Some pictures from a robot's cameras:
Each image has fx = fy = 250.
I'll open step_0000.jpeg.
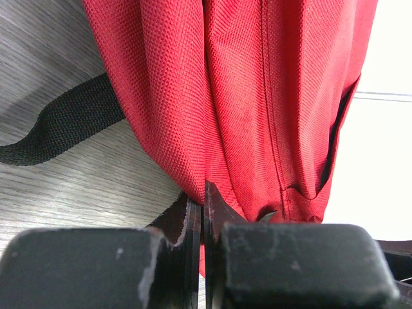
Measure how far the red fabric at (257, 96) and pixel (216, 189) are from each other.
58 mm
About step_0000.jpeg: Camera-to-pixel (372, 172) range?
774 mm
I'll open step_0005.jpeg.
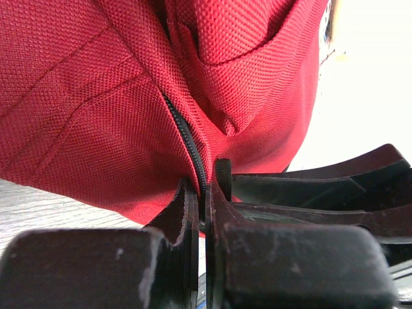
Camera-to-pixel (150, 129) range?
126 mm
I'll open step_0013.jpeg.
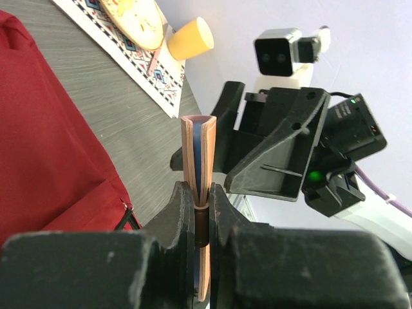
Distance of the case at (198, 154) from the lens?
123 mm
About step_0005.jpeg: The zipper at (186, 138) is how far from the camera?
124 mm
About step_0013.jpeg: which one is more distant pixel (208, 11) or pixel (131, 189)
pixel (208, 11)
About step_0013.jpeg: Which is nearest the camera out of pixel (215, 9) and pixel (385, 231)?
pixel (385, 231)
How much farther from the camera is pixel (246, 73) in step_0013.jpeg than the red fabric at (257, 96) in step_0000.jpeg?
547 mm
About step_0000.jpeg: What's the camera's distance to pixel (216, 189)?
127 mm
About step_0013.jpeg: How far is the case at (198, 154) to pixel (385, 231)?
388 mm
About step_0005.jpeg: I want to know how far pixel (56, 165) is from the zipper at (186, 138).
64 mm
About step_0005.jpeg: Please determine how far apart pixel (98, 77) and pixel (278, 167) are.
193 mm
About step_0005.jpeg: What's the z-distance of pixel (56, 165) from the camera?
121 mm
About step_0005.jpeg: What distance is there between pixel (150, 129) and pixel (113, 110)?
19 mm
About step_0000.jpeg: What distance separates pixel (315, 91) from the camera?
138 mm
